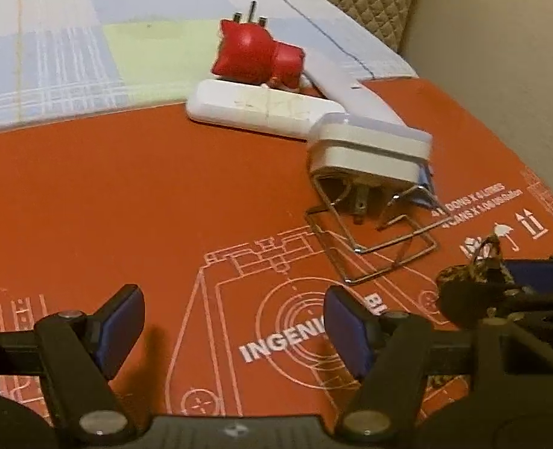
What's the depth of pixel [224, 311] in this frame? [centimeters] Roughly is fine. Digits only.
20

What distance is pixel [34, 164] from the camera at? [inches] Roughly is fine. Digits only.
9

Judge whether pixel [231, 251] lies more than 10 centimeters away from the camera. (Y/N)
Y

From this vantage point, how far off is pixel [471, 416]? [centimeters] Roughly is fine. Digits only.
6

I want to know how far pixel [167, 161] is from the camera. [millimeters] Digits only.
262

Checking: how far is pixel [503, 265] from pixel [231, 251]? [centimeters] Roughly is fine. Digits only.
14

